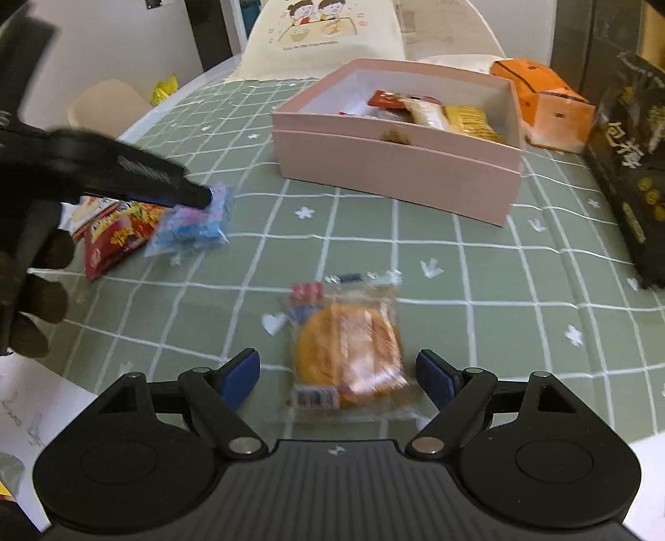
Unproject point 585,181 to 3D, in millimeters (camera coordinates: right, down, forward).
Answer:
(269, -107, 242)

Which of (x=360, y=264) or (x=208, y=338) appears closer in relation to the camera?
(x=208, y=338)

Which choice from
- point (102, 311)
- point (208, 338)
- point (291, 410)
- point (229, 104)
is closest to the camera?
point (291, 410)

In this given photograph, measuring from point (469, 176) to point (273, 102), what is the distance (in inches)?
13.57

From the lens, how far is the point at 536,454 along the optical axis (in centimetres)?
4.6

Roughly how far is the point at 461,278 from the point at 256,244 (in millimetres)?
145

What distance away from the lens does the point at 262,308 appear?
18.7cm

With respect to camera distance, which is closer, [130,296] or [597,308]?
[597,308]

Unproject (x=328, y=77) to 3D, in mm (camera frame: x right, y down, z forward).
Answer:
(-9, -211, 272)

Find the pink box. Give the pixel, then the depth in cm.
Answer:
[399,167], 21.0 cm

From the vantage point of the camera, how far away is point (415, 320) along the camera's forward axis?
0.173 meters

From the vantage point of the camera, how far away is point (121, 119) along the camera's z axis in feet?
3.037

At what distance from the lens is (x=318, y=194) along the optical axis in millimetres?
249

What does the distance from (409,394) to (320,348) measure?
53 mm

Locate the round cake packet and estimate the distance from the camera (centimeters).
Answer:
(347,352), 13.5 centimeters

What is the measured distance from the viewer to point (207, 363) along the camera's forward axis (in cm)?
16.7

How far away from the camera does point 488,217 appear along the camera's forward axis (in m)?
0.208

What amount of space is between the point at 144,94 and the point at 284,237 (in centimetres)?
256.9

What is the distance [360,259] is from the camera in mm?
203
